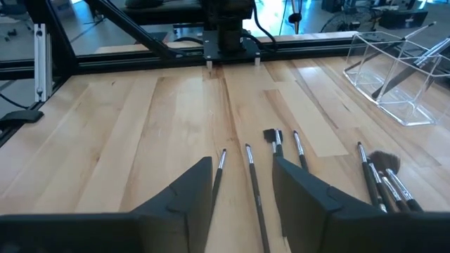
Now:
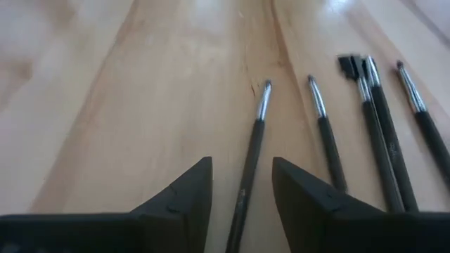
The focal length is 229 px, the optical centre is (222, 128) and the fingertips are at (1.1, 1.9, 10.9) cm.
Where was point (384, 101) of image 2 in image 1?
[282, 151]
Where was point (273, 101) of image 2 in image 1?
[227, 159]
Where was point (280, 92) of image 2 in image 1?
[231, 154]
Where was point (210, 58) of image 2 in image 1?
[194, 140]
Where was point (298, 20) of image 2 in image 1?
[243, 112]
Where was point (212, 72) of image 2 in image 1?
[195, 147]
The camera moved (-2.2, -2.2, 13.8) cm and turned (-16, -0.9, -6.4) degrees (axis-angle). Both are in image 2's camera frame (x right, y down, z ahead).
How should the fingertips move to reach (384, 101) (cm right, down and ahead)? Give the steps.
Same point in image 1: (282, 151)
Lens distortion: small
With the camera's turn undone = (282, 151) rotated by (16, 0.9, 6.4) degrees = (287, 94)
Shift in x = 287 - 384 = -97 px
Pixels from centre = 287 - 222 = 65 px
Depth = (focal length · move right - pixels from centre · move ahead) / shift = (229 · (-2.2) - 65 · 13.8) / (-97) = (-503.8 - 897) / (-97) = -1400.8 / (-97) = 14.4 cm
Right of the camera = (x - centre x) · depth / focal length = (384 - 222) · 14.4 / 229 = 10.2 cm
Down from the camera = (y - centre y) · depth / focal length = (101 - 128) · 14.4 / 229 = -1.7 cm
Offset = (right, down, depth) - fingertips = (10.2, -1.7, 14.4) - (1.1, 1.9, 10.9) = (9.1, -3.6, 3.5) cm
Is that point where the fingertips would close? no
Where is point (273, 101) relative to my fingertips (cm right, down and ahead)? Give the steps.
Same point in image 1: (227, 159)
Lens distortion: small
With the camera's turn undone = (227, 159) rotated by (16, 0.9, 6.4) degrees = (231, 95)
Shift in x = 231 - 273 = -42 px
Pixels from centre = 231 - 222 = 9 px
Depth = (focal length · move right - pixels from centre · move ahead) / shift = (229 · (-2.2) - 9 · 13.8) / (-42) = (-503.8 - 124.2) / (-42) = -628 / (-42) = 15.0 cm
Right of the camera = (x - centre x) · depth / focal length = (273 - 222) · 15.0 / 229 = 3.3 cm
Down from the camera = (y - centre y) · depth / focal length = (101 - 128) · 15.0 / 229 = -1.8 cm
Offset = (right, down, depth) - fingertips = (3.3, -1.8, 15.0) - (1.1, 1.9, 10.9) = (2.2, -3.7, 4.1) cm
Is that point where the fingertips would close? no
